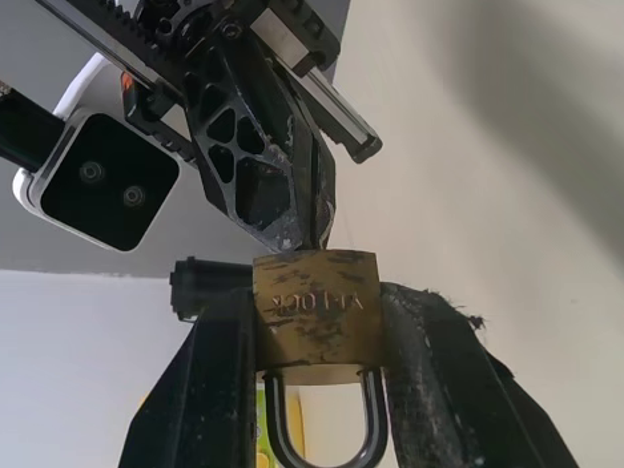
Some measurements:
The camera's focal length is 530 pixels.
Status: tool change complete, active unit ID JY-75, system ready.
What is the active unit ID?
The active unit ID is JY-75.
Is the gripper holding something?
Yes, it is.
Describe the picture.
Two dark gripper fingers hold a worn brass padlock with its shackle pointing down, while a black mechanical arm reaches in from above against a pale background.
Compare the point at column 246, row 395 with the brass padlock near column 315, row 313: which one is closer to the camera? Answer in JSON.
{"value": "point at column 246, row 395"}
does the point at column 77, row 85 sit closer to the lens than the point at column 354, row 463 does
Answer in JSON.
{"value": false}
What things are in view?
A brass padlock, dark gripper fingers, a black mechanical arm, a white-edged device with a black square face, and something yellow and green partly hidden at the bottom.
